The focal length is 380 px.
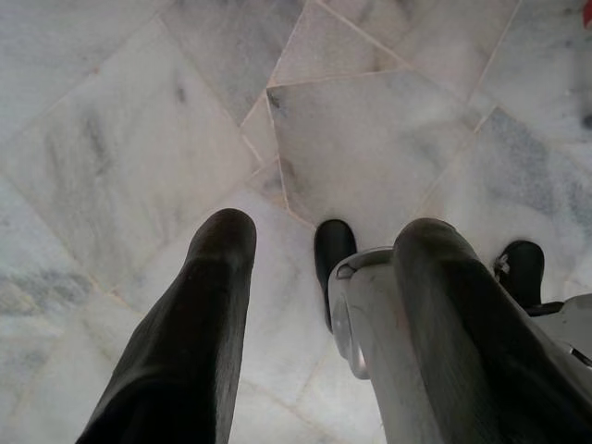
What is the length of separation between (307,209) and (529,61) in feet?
1.445

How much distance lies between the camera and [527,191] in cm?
62.6

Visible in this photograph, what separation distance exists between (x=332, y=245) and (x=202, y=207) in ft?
0.760

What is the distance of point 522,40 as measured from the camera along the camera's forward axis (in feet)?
2.021

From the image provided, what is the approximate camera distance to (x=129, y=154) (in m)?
0.648

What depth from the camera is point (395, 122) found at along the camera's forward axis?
2.062 ft

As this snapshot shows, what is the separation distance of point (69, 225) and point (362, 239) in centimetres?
51.2

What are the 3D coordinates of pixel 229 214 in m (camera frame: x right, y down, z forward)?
(-0.019, -0.002, 0.102)

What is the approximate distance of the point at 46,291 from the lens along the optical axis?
2.182 feet

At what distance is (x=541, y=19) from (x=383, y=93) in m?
0.282

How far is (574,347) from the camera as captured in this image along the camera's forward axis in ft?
1.354

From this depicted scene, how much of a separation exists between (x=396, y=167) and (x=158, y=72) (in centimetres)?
43.5

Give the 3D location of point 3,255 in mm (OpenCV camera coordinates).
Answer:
(-529, 61, 667)

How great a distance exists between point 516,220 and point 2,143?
0.900 metres

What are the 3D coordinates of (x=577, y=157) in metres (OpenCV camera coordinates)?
(0.462, -0.106, 0.621)

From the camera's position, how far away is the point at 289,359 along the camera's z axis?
64.8 centimetres

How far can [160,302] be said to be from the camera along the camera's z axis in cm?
6.8

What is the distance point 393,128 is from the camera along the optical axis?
24.76 inches
